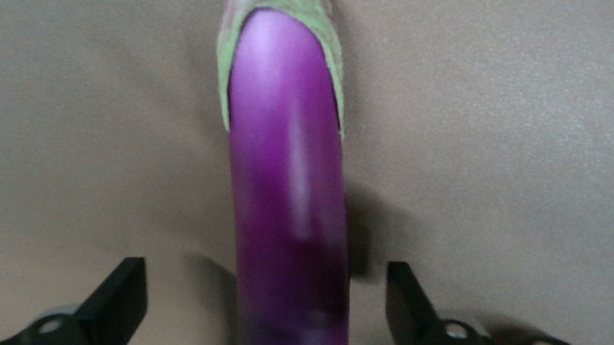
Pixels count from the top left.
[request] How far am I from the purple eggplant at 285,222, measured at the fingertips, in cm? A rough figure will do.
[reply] about 6 cm
